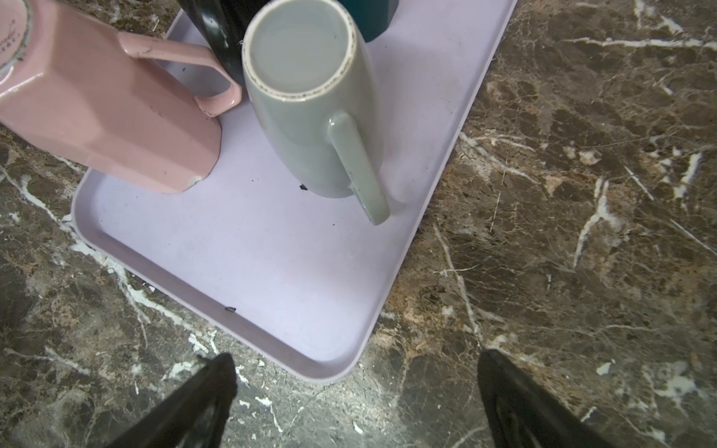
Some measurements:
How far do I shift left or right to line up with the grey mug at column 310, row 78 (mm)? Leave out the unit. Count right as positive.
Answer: -19
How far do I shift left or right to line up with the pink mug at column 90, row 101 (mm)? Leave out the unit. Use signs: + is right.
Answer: -136
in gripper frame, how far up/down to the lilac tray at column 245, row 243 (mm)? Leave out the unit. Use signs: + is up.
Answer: -20
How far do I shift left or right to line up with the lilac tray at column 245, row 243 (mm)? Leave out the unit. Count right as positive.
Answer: -91
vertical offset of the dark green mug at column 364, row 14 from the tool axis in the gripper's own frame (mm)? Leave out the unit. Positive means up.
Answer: 136
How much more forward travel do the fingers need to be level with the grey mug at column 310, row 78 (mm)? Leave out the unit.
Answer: 63
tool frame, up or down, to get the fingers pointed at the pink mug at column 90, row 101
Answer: up
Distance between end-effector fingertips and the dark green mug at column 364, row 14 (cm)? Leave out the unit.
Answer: 23.0
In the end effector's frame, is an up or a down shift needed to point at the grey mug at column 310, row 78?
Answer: up
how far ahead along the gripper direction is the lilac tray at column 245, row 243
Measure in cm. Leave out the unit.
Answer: 11.6
